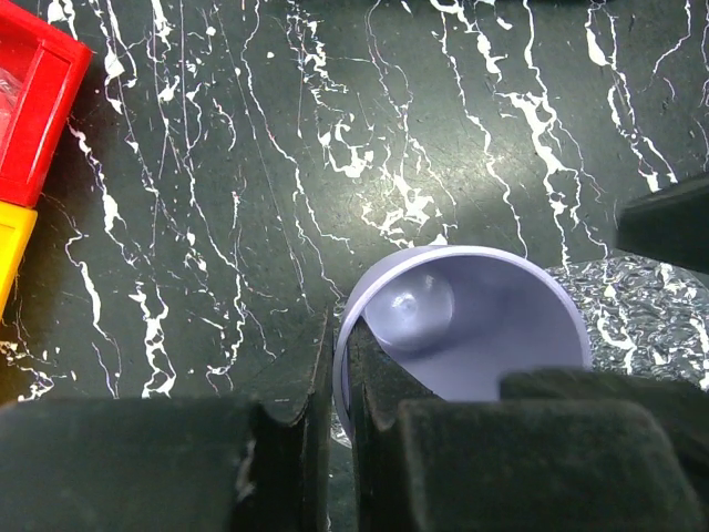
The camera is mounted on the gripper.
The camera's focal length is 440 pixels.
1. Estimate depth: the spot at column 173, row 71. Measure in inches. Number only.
12.6
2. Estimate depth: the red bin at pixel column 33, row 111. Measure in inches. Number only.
11.4
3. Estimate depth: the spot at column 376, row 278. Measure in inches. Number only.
5.2
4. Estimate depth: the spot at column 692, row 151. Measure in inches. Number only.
11.4
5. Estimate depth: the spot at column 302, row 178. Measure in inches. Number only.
12.4
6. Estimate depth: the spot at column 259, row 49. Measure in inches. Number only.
12.4
